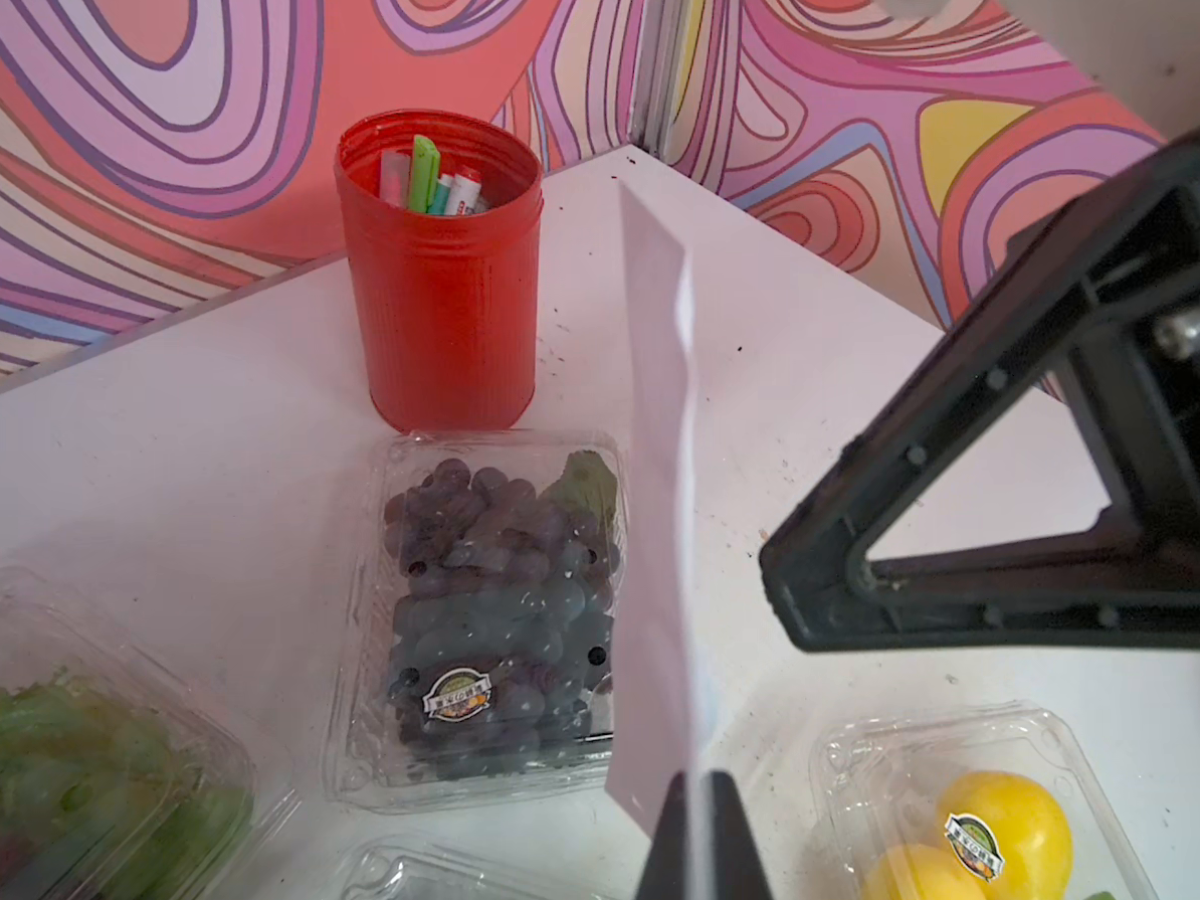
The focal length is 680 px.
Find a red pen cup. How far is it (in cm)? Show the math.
Position in the image: (442, 273)
Edge pixels: (351, 271), (537, 267)
Size in pixels = √((537 − 351)² + (271 − 267)²) = 186 px
Real size ≈ 9.9 cm
Depth = focal length × real size / size in pixels = 680 × 9.9 / 186 = 36.2 cm
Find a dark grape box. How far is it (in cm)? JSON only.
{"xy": [475, 666], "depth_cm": 27.6}
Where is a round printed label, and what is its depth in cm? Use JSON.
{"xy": [971, 842], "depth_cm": 27.5}
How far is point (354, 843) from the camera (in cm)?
28.7
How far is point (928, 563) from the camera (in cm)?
11.7
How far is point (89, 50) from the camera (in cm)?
38.0
